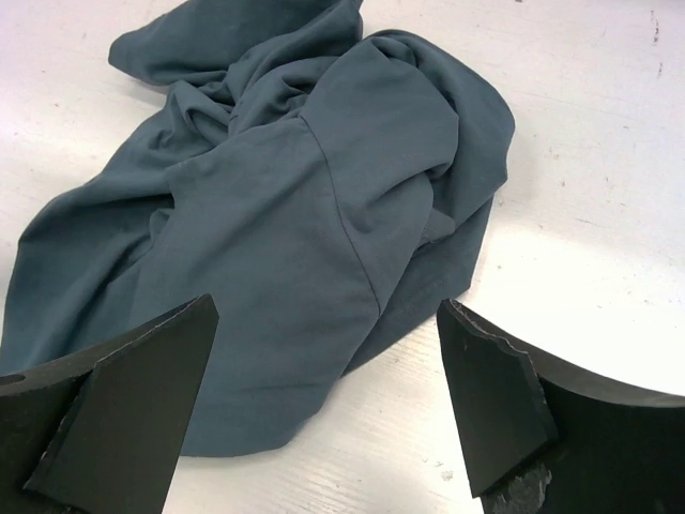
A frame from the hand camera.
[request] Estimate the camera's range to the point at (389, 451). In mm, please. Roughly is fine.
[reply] approx. 256 mm
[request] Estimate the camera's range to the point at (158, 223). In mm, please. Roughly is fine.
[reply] approx. 304 mm
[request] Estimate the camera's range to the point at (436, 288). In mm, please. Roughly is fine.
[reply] approx. 275 mm
